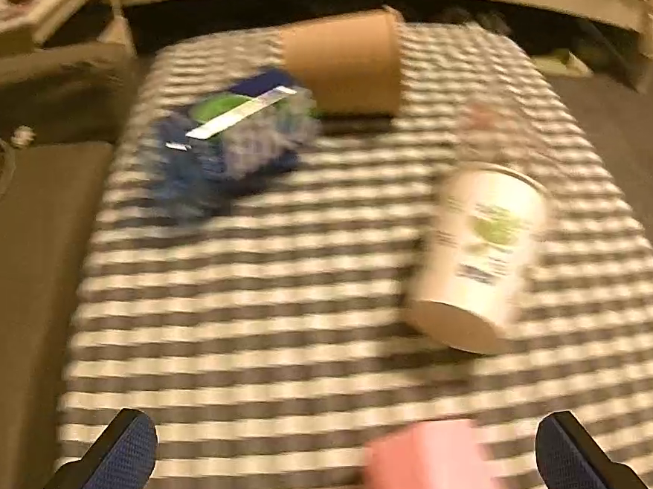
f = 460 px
To carry the white paper cup seen at <494, 212> over to the brown paper cup seen at <349, 58>, should the arm head toward the right side of the frame?

No.

Imagine looking back at the camera from the far side of the scene. Would the brown paper cup seen at <349, 58> be on your right or left compared to the white paper cup seen at <494, 212>?

Right.

